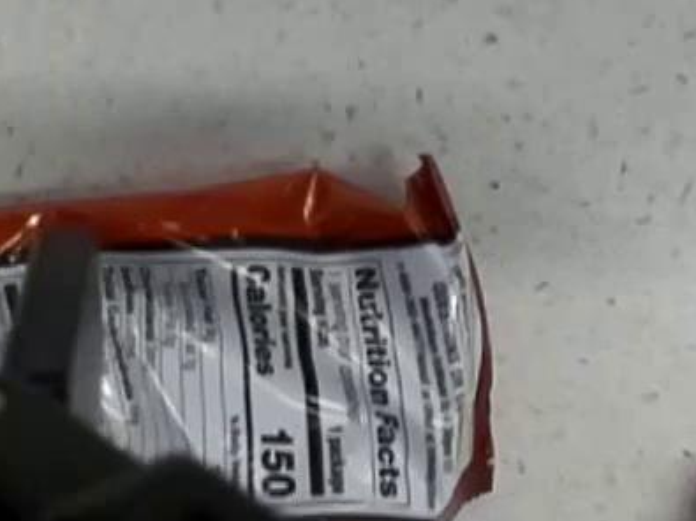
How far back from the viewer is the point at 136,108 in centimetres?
24.8

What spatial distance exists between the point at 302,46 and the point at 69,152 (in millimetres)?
51

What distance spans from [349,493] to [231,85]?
7.9 centimetres

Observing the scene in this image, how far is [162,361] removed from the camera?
0.794 ft

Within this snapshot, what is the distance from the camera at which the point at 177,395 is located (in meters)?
0.24

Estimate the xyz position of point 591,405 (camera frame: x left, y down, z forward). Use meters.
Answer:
(-0.052, 0.031, 0.294)

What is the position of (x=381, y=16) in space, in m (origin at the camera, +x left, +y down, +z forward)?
(-0.006, -0.046, 0.241)

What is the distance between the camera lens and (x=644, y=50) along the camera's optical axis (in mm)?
249

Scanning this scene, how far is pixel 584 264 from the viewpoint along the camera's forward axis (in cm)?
27.4

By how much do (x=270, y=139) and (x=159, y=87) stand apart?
0.03 metres

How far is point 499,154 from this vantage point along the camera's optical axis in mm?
259

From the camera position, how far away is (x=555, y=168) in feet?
0.86

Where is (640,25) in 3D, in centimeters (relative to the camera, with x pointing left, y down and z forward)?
(-5.4, -4.4, 24.6)

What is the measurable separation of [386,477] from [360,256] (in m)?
0.04

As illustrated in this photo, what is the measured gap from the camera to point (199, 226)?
0.24 m

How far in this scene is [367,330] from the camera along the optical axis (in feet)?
0.80

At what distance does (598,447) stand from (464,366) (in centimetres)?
7.3
